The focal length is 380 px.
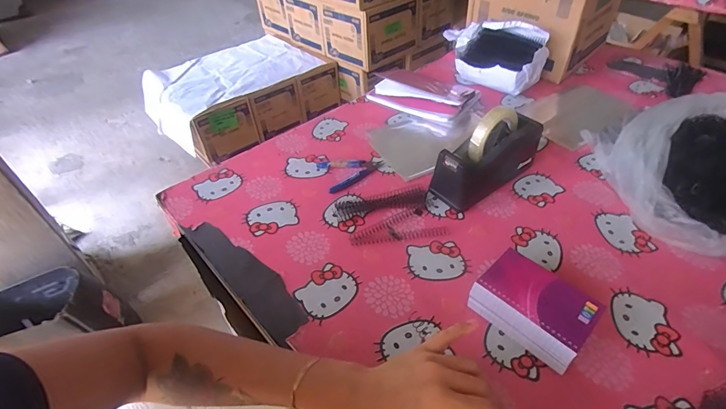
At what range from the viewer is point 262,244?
60.5 cm

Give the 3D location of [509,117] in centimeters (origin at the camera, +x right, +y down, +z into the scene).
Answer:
(24.5, -14.6, 62.5)

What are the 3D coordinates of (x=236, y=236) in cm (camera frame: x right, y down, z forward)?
(-20.0, 5.0, 61.7)

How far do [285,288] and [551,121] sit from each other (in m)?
0.700

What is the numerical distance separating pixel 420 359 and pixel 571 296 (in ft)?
0.725

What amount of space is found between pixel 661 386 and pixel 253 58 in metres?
2.481

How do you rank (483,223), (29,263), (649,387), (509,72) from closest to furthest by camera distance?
(649,387)
(483,223)
(509,72)
(29,263)

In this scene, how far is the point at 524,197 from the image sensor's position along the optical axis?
2.145 feet

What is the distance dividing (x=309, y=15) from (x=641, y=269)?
230.6 cm

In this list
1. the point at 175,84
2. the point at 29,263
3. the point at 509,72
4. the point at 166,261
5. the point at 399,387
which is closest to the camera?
the point at 399,387

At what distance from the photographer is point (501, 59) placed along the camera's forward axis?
885 millimetres

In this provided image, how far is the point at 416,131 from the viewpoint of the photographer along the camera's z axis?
2.680 feet

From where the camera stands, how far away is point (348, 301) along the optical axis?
0.520 m

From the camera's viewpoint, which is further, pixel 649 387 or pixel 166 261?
pixel 166 261

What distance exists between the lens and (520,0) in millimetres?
937

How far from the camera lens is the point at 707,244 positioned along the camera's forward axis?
0.495m

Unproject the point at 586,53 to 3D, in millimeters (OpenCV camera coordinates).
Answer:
(607, -410, 1003)

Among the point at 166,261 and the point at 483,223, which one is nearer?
the point at 483,223

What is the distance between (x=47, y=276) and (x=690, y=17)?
9.316 ft

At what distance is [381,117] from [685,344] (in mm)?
656

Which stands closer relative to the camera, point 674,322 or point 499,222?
point 674,322

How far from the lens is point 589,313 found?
16.88 inches

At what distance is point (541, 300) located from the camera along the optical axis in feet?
1.458
